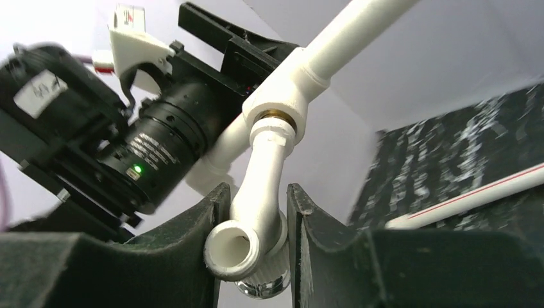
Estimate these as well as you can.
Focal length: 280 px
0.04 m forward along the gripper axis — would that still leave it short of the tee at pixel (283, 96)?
yes
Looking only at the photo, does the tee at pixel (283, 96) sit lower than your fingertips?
no
